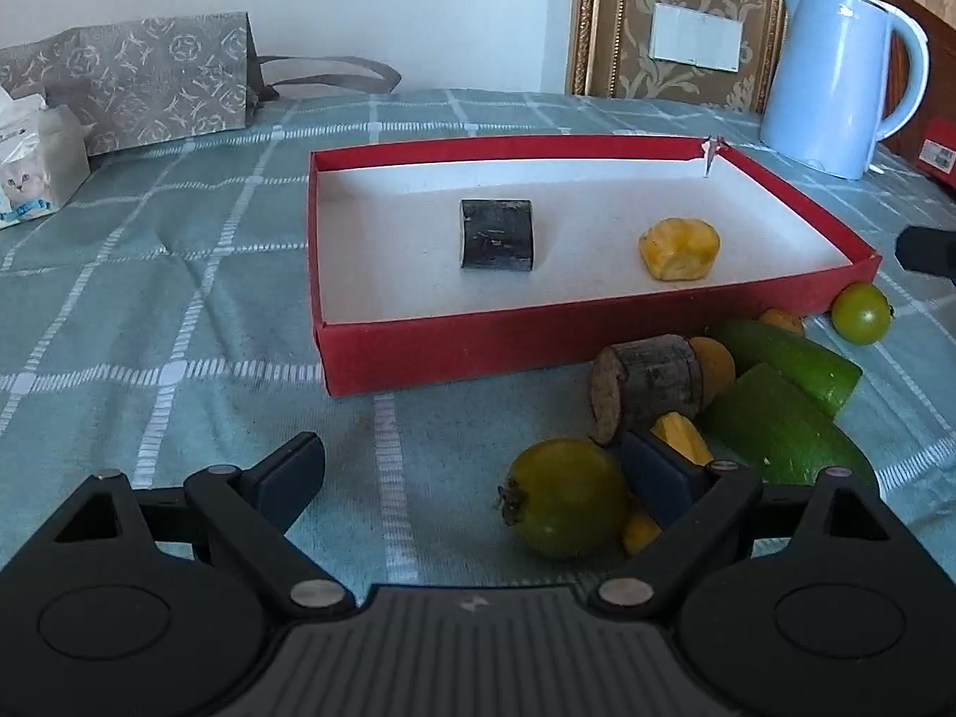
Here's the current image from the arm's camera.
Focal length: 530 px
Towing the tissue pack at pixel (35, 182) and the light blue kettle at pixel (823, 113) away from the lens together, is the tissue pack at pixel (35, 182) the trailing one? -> yes
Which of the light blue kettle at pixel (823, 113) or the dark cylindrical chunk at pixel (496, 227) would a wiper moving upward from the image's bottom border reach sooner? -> the dark cylindrical chunk
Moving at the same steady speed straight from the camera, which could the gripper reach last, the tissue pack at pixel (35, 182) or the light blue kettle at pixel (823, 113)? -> the light blue kettle
